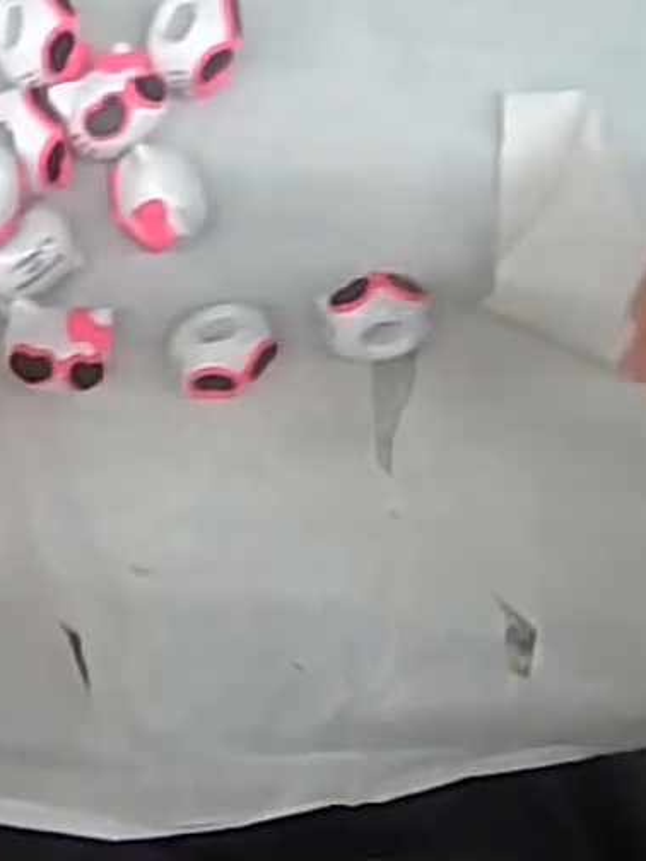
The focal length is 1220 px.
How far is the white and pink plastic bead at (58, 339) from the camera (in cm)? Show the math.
Edge pixels: (3, 344), (112, 344)
Actual size ≈ 2.6 cm
Size in pixels = 112 − 3 = 109 px
Depth = focal length × actual size ÷ size in pixels = 1220 × 2.6 ÷ 109 = 29.1 cm
